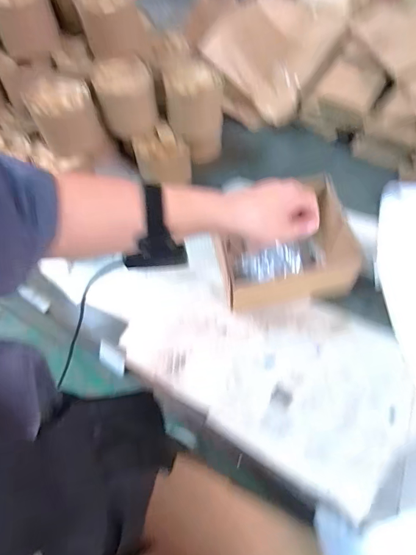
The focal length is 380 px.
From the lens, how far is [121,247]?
385 mm

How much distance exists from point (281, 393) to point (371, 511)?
0.161 meters

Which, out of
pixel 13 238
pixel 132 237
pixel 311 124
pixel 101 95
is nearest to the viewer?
pixel 13 238

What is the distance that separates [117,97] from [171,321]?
34.2 centimetres

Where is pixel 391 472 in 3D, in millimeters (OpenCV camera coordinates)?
(219, 233, 456)

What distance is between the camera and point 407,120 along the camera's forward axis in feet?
2.039

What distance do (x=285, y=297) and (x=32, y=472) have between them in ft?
1.296

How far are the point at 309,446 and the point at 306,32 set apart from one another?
0.791 metres

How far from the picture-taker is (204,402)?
0.505 meters

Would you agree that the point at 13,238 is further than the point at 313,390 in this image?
No

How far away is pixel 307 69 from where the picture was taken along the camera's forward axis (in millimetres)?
855

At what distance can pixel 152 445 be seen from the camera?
546 mm

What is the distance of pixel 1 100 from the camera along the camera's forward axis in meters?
0.649

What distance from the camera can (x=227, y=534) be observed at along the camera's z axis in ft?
1.996

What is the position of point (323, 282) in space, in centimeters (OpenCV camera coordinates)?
(16.1, 0.6, 53.4)

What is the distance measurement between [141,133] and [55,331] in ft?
2.161

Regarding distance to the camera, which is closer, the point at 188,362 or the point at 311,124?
the point at 188,362

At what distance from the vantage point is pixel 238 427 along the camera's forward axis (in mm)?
491

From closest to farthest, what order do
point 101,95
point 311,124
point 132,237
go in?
1. point 132,237
2. point 101,95
3. point 311,124

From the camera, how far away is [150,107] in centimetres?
59.7

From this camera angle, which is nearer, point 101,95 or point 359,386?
point 359,386

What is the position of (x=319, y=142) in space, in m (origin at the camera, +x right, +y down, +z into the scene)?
(0.213, -0.259, 0.734)

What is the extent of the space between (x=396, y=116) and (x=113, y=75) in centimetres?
46.0
